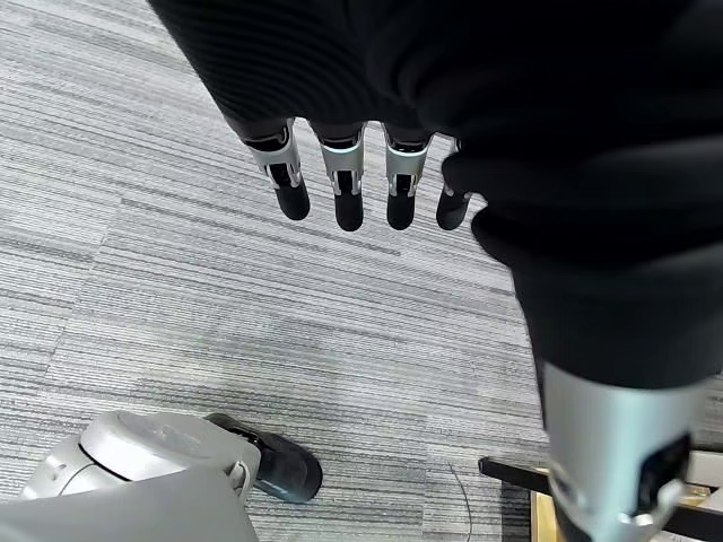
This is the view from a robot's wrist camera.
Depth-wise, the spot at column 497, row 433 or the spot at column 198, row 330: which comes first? The spot at column 198, row 330
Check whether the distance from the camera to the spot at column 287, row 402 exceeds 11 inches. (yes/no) Yes
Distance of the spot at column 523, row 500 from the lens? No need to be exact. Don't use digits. Twenty-three inches
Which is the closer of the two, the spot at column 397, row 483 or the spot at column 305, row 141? The spot at column 397, row 483
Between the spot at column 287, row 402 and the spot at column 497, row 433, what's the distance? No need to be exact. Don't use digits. Fourteen inches
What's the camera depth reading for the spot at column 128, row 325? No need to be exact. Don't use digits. Nineteen inches
